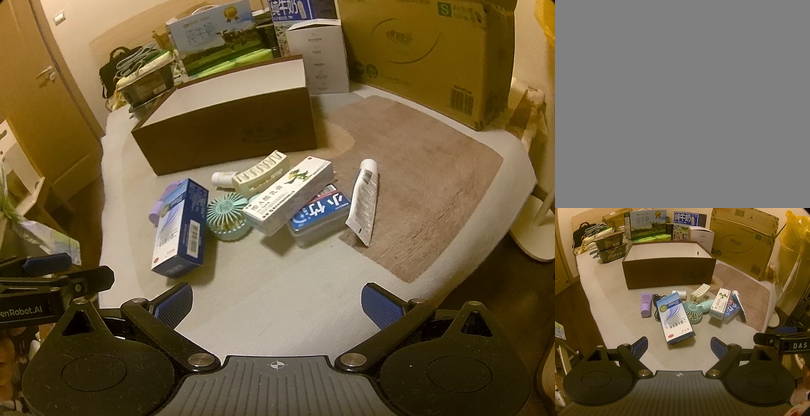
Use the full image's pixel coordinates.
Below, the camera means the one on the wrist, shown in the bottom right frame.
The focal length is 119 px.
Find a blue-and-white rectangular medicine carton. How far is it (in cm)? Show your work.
Location: (675, 318)
Endpoints: (661, 324), (686, 313)
Span in pixels = √((686 - 661)² + (324 - 313)²) = 27 px
Physical span ≈ 6.4 cm
Distance from the camera = focal length × physical span / span in pixels = 119 × 6.4 / 27 = 28.2 cm
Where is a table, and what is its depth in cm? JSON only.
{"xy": [615, 298], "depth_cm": 39.7}
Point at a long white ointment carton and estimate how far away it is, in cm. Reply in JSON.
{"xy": [720, 304], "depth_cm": 32.4}
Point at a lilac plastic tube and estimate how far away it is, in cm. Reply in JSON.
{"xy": [646, 307], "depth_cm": 33.9}
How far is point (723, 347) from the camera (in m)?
0.099
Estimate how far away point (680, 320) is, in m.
0.274
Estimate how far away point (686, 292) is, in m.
0.440
